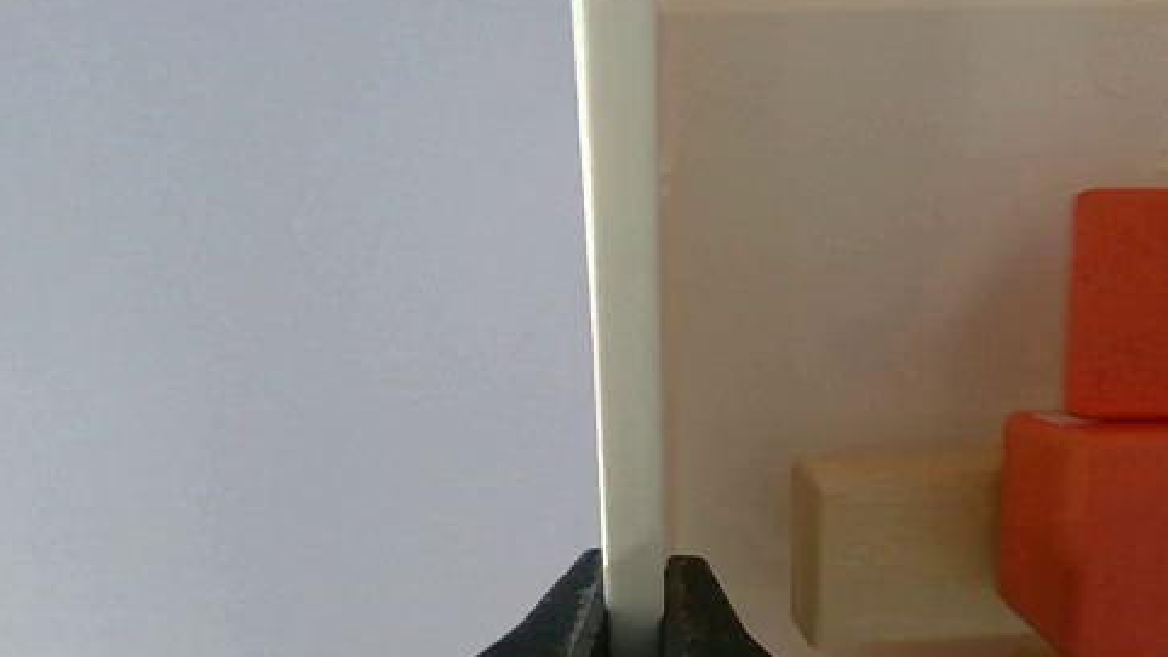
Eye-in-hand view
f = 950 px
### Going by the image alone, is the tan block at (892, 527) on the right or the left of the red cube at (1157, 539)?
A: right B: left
B: left

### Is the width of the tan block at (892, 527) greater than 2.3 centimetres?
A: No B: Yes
B: Yes

